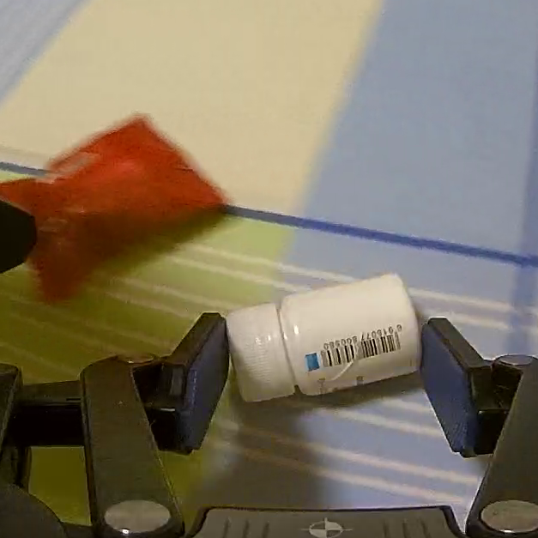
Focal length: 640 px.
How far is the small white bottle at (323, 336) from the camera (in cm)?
14.6
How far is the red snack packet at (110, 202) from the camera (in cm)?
20.8
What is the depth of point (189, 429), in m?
0.100
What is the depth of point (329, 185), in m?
0.216
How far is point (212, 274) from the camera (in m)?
0.198
